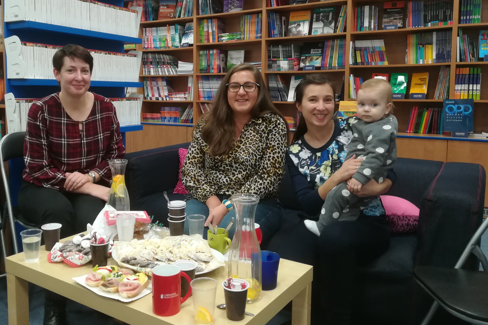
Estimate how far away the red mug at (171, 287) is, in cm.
97.4
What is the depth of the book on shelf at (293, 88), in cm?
427.7
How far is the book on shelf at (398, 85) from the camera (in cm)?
378.7
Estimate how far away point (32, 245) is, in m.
1.306
